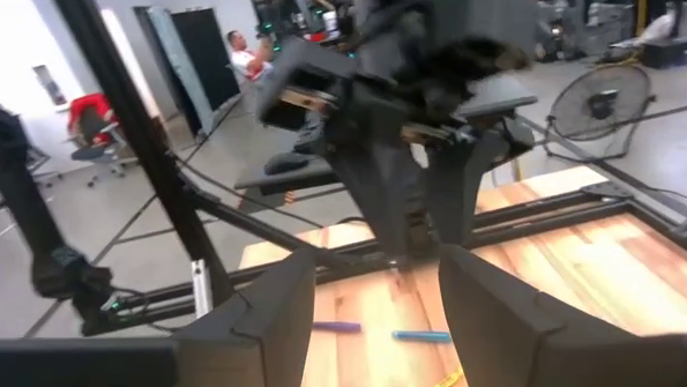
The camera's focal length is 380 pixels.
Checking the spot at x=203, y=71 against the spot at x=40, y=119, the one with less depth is the spot at x=40, y=119.
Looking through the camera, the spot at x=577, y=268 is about 1.8 ft away.
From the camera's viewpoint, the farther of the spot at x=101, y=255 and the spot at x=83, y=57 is the spot at x=101, y=255.
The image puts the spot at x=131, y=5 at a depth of 16.4 ft.
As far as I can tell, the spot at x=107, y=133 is 14.9 ft from the camera.
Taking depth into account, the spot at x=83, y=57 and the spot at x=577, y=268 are 2.5 ft apart.
